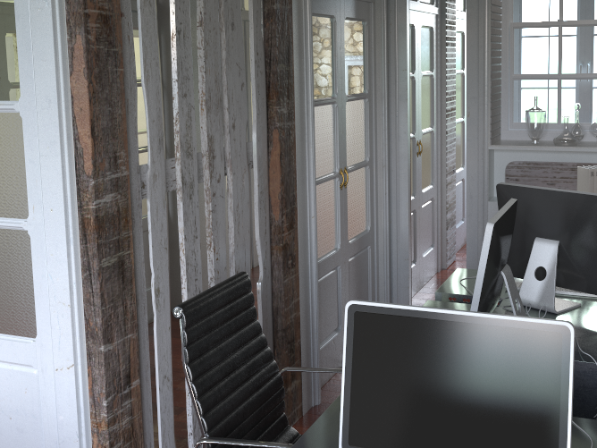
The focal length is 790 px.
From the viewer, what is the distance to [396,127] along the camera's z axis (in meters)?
4.98

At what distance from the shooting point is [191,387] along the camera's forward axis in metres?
2.41

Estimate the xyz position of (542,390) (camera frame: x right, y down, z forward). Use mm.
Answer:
(485, 330, 1583)

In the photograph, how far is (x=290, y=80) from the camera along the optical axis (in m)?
3.63

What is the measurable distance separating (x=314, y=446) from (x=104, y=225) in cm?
93

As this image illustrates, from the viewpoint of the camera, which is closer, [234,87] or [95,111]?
[95,111]

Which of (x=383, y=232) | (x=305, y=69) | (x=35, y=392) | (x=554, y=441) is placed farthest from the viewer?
(x=383, y=232)

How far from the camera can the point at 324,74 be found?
415 centimetres

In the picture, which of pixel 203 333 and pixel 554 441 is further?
pixel 203 333

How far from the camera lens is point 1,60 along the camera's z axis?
9.38ft

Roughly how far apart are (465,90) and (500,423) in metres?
5.83

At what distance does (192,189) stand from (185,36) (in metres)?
0.57

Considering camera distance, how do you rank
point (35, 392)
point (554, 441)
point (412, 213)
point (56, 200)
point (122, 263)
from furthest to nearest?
point (412, 213) → point (35, 392) → point (56, 200) → point (122, 263) → point (554, 441)

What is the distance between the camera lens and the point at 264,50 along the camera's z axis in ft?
11.4

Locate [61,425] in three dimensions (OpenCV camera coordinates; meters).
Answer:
(-0.87, 0.73, 3.03)

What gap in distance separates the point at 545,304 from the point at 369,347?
160cm

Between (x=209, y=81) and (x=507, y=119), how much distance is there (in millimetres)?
2580

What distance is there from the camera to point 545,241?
314 centimetres

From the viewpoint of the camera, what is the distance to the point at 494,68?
4761mm

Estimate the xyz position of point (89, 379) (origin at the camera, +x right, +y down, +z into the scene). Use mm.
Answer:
(-655, 486, 2577)

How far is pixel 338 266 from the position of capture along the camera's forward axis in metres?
4.47

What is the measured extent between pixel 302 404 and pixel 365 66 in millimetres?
2008
